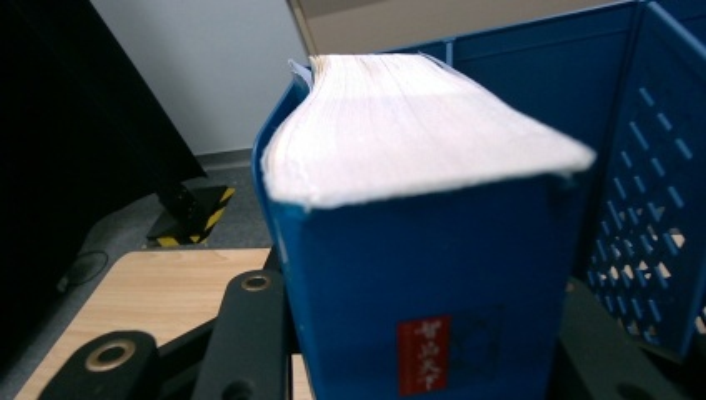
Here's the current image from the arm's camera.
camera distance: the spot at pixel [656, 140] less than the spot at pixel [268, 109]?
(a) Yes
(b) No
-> a
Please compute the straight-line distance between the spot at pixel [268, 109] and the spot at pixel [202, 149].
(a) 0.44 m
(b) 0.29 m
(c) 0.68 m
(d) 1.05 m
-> a
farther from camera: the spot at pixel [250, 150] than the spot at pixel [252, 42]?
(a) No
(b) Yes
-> b
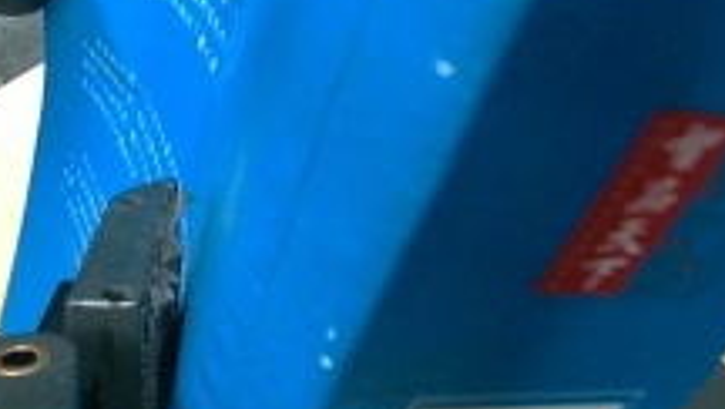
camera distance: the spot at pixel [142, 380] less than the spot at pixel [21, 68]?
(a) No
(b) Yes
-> b
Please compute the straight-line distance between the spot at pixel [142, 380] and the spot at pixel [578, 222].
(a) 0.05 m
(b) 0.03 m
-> a
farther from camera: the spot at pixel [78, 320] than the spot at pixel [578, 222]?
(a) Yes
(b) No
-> a
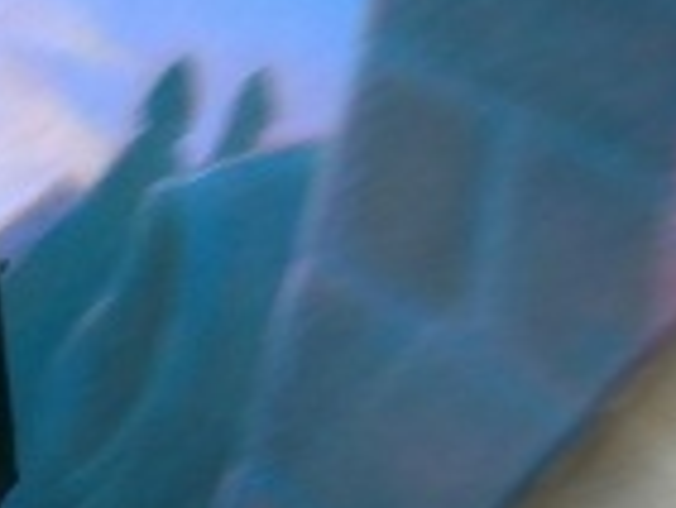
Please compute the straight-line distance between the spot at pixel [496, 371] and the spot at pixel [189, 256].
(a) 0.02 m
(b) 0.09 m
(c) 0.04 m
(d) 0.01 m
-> c
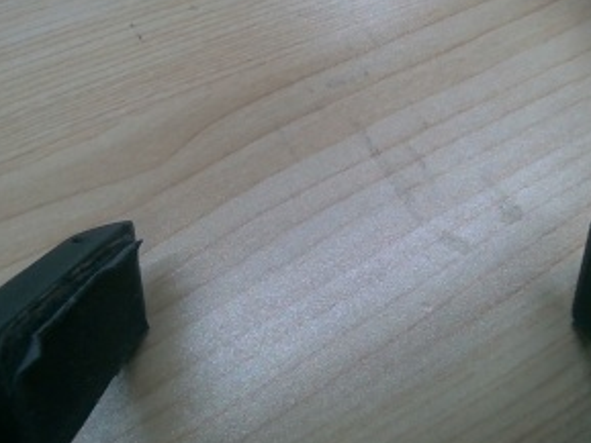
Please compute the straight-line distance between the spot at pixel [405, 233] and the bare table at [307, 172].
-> 0.03 m.
